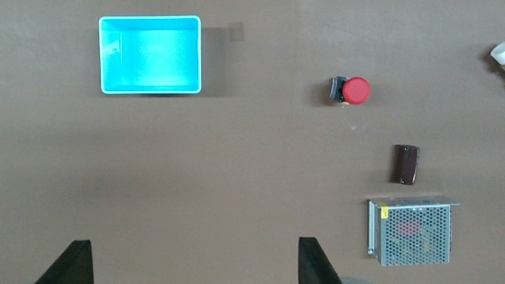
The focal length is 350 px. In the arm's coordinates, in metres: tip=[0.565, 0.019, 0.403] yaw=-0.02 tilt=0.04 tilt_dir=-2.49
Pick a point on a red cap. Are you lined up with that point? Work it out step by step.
Red cap: pixel (357, 87)
Where the gripper would land: (221, 124)
Offset right in the picture ≈ 0.195 m
Offset up in the picture ≈ 0.058 m
Picture right, in the arm's axes = (cos(yaw), sin(yaw)) = (cos(-0.02), sin(-0.02)) = (1.000, -0.020)
Picture up, in the arm's axes = (-sin(yaw), cos(yaw)) = (0.020, 1.000)
Move = offset right × picture right + offset up × picture up = 0.195 × (1.000, -0.020) + 0.058 × (0.020, 1.000) = (0.196, 0.054) m
Target = tip + move = (0.565, 0.019) + (0.196, 0.054) = (0.761, 0.073) m
Distance to move = √(0.196² + 0.054²) = 0.203 m
Lined up (within 0.02 m)? 0.203 ≥ 0.02, so no
